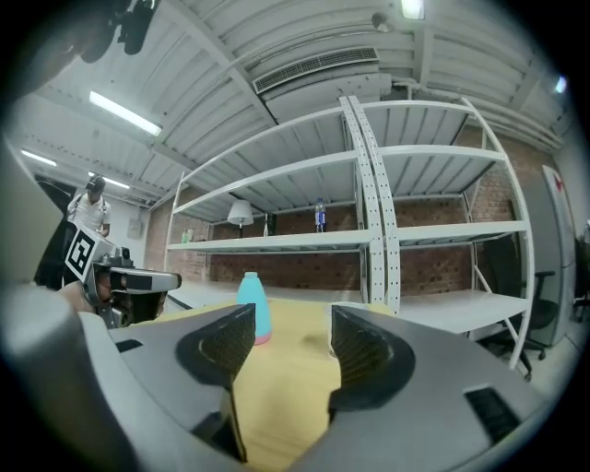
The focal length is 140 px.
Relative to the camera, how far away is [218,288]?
1.27 meters

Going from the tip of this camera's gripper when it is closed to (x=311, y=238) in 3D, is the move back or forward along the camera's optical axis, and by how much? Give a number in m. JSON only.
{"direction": "forward", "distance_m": 0.517}

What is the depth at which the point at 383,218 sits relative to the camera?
0.52 meters

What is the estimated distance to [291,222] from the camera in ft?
4.71

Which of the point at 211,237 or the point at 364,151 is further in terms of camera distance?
the point at 211,237

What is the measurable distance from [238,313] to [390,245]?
0.59 m

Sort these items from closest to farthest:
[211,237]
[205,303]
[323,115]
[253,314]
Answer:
[253,314], [323,115], [205,303], [211,237]

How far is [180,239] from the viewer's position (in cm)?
233.0

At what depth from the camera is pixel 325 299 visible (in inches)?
35.01

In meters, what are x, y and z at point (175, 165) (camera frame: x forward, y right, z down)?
(2.338, -2.585, -1.596)

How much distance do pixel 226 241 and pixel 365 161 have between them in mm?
912

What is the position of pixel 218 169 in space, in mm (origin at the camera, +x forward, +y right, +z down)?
(1294, -781, -727)

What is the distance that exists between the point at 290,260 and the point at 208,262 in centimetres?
128.2

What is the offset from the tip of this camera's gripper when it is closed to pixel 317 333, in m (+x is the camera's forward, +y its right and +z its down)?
(0.177, 0.065, 0.170)

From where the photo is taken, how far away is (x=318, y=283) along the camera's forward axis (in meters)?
1.21

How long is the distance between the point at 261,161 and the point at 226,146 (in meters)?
1.51

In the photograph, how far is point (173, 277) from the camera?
0.16m

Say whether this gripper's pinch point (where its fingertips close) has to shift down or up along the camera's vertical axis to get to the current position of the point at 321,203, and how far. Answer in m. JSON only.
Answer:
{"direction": "up", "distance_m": 0.249}

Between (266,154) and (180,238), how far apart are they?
2446 mm

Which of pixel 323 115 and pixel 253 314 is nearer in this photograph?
pixel 253 314

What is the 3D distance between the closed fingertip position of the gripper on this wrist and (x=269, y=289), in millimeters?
1284

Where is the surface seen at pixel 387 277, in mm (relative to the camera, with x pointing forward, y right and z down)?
(501, 396, 169)

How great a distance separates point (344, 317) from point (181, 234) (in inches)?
125.56

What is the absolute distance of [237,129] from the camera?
178.7 centimetres

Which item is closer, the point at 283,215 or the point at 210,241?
the point at 210,241

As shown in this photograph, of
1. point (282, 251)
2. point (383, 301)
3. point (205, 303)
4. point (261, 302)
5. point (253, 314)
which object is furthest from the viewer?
point (282, 251)

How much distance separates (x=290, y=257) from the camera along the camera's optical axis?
1360 millimetres
